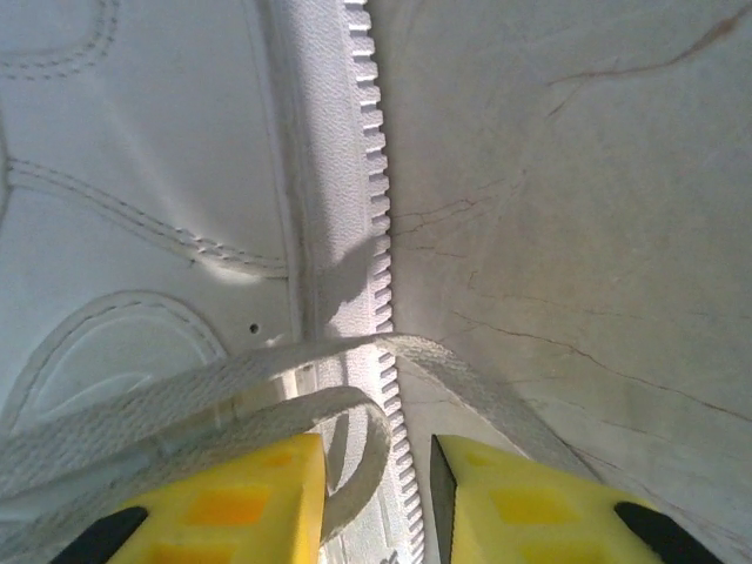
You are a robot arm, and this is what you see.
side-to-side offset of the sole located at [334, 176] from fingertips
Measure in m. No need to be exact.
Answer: 0.01 to the left
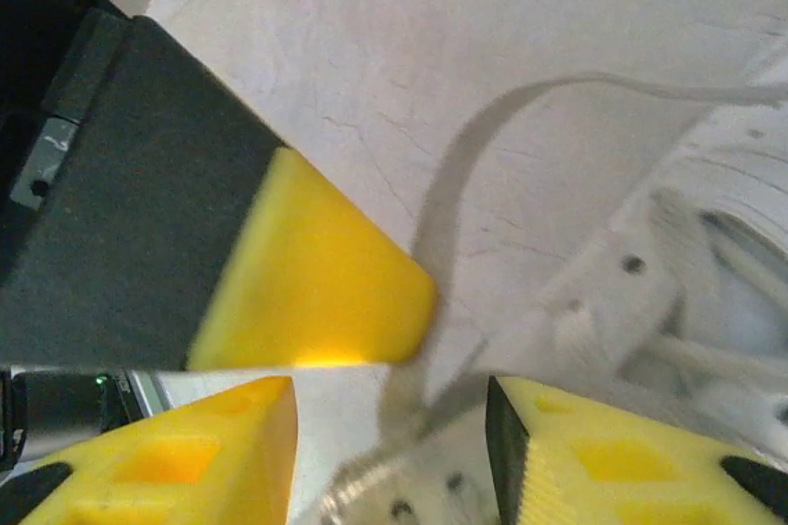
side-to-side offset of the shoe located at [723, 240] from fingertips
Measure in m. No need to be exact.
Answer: 0.06 to the right
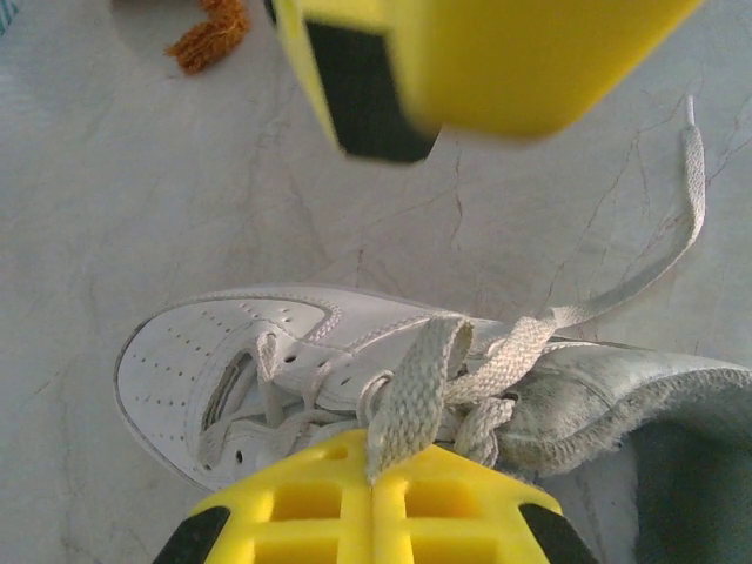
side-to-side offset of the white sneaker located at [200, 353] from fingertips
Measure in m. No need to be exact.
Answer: 0.06 to the left
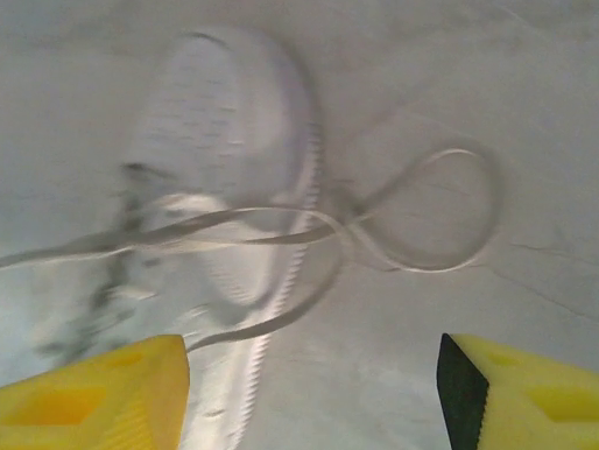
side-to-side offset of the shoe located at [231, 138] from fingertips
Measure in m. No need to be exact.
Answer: 0.04 to the left
